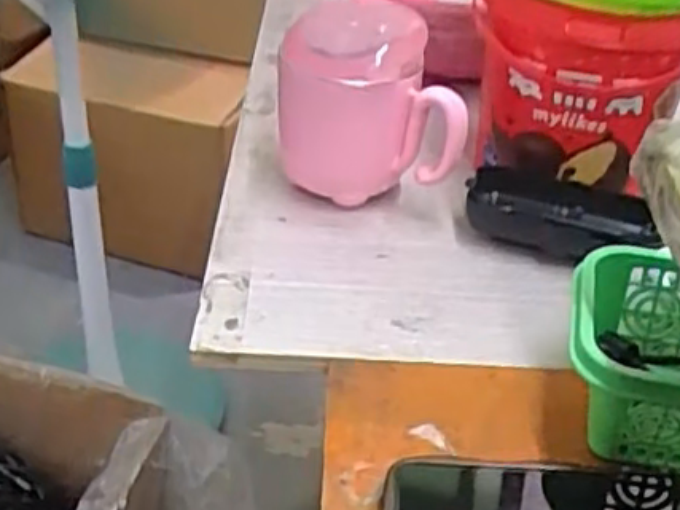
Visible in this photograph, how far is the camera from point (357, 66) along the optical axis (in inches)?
19.54

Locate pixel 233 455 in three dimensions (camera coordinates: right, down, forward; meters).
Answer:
(-0.090, 0.169, 0.827)

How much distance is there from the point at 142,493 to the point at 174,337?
871 millimetres

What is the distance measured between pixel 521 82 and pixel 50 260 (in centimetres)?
136.7

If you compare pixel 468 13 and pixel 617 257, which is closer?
pixel 617 257

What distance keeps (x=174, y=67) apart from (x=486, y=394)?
1.333 m

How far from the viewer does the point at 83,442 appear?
32.98 inches

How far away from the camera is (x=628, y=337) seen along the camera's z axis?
44.2 centimetres

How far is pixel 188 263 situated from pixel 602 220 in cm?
119.9

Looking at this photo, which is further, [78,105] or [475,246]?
[78,105]

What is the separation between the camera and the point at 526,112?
1.745ft

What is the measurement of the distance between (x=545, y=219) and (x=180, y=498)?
0.415 m

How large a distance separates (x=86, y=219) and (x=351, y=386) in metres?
0.867

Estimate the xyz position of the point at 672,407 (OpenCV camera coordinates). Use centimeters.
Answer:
(12.6, 5.7, 36.3)

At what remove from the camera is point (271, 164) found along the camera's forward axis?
0.591m

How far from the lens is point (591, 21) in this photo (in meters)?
0.483

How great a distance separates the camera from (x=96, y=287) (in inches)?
53.48

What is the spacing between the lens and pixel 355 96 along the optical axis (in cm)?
52.2

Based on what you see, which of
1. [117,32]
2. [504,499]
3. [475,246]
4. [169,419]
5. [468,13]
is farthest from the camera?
[117,32]

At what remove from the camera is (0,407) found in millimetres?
846

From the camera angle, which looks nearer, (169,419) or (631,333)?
(631,333)

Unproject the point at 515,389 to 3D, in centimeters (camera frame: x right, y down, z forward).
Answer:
(7.9, 6.1, 43.8)

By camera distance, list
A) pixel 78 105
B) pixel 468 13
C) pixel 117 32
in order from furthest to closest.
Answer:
pixel 117 32, pixel 78 105, pixel 468 13
